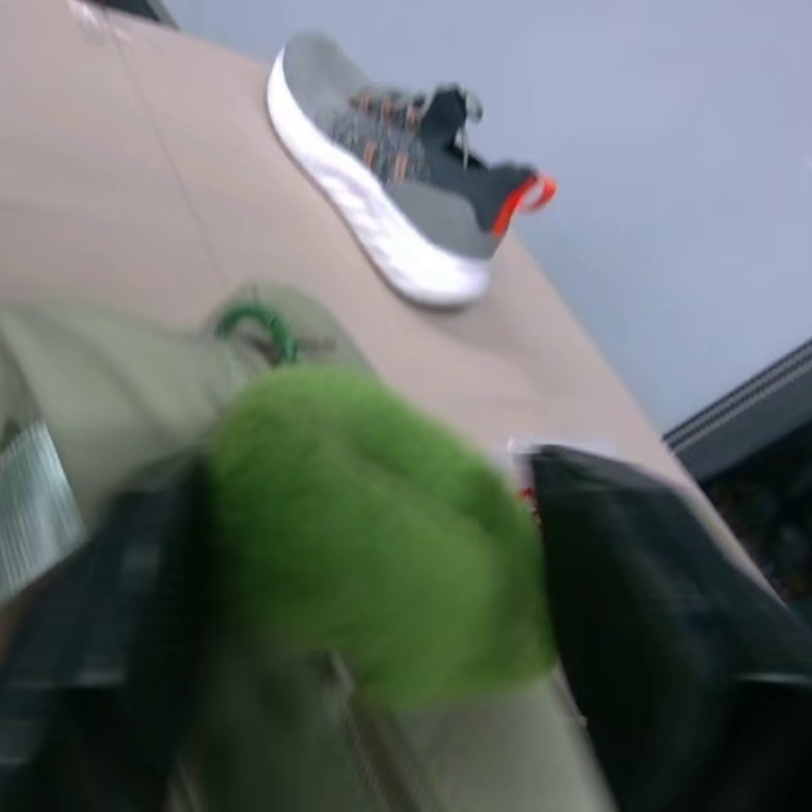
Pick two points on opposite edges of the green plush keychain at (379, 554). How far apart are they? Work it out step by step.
True span ≈ 3.5 cm
Edge pixels: (320, 647), (456, 436)
Apparent span = √((456 − 320)² + (647 − 436)²) = 251 px
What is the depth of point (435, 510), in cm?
8.8
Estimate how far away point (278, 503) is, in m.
0.085
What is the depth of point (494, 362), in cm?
49.0
